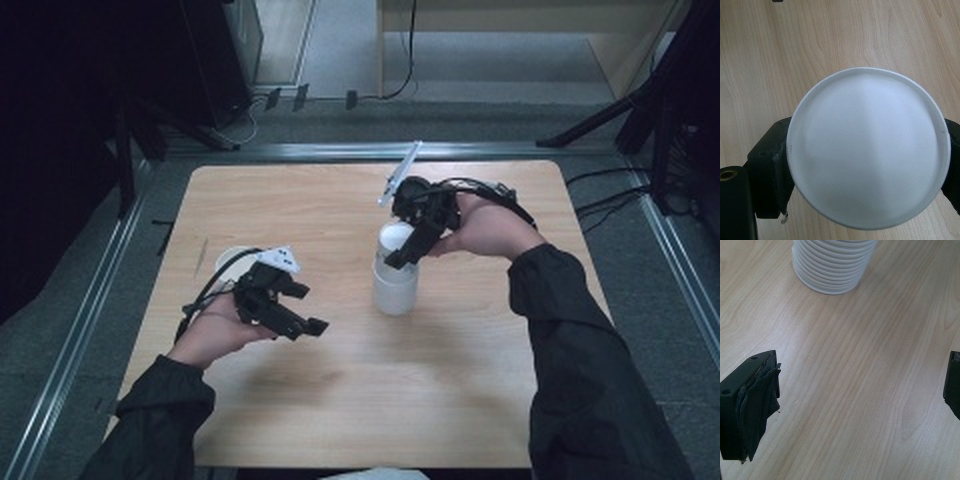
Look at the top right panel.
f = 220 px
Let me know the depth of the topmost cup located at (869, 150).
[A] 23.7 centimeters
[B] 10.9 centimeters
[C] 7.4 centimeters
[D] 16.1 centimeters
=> [C]
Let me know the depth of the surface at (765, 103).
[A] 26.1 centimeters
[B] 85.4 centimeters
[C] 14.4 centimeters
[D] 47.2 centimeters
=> [A]
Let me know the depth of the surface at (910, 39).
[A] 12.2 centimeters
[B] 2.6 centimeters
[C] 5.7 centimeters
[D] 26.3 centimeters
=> [D]
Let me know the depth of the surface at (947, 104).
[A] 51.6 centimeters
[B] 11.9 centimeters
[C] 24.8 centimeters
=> [C]
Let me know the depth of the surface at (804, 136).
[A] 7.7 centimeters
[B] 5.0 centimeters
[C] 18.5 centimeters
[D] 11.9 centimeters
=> [A]
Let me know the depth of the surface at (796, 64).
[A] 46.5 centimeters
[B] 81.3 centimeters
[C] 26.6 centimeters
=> [C]
